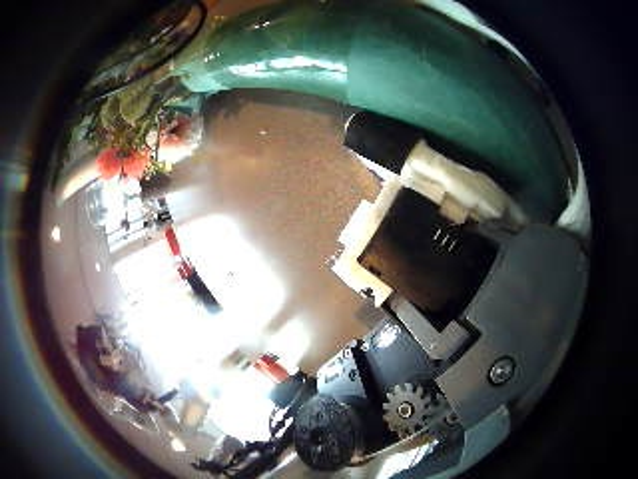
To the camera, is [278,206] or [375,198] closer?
[375,198]

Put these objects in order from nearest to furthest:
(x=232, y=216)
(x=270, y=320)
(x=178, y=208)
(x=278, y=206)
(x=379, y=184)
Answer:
1. (x=379, y=184)
2. (x=278, y=206)
3. (x=232, y=216)
4. (x=270, y=320)
5. (x=178, y=208)

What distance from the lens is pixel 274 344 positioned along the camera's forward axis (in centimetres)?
24.8

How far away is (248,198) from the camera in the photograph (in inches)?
4.29

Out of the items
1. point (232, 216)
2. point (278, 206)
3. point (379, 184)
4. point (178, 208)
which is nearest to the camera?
point (379, 184)

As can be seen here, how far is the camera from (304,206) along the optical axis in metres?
0.08

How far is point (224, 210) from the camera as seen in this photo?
138 millimetres

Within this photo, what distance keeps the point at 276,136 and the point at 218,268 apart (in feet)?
0.79

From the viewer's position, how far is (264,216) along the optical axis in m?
0.11

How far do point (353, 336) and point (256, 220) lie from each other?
0.401ft

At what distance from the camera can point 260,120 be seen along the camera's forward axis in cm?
7.5

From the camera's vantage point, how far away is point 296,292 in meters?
0.12

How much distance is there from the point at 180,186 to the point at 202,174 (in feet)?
0.47

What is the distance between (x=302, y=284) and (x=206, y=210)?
0.518 feet

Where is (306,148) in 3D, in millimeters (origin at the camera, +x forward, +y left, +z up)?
(69, 4, 43)

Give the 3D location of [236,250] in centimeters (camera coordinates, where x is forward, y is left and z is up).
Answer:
(15.7, 8.7, -1.6)

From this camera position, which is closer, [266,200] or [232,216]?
[266,200]

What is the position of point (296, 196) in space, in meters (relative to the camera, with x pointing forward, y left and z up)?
(0.084, 0.010, 0.022)

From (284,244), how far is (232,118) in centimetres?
10.5

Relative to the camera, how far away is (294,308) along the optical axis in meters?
0.14

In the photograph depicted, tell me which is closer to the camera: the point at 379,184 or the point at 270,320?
the point at 379,184

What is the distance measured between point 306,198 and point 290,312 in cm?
12.1

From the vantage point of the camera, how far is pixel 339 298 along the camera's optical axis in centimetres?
9.7
